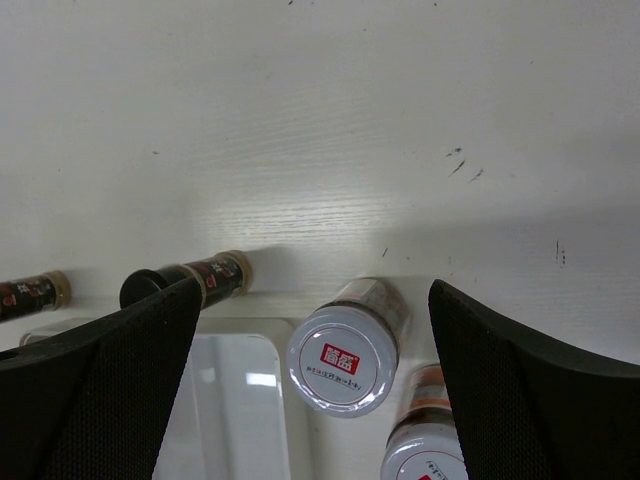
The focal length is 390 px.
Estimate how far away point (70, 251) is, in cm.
38.9
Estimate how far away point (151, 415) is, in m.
0.110
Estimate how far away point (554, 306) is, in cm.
26.4
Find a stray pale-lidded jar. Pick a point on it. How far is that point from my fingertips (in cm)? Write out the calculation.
Where the fingertips would meet: at (313, 287), depth ≈ 14.9 cm
Stray pale-lidded jar: at (343, 354), depth ≈ 21.1 cm
Ahead = object depth - fingertip depth = 21.1 - 14.9 = 6.2 cm
Right of the fingertips ≈ 1.4 cm
Down from the fingertips ≈ 4.4 cm
Straight-line distance = sqrt(ahead^2 + right^2 + down^2) = sqrt(6.2^2 + 1.4^2 + 4.4^2) = 7.7 cm
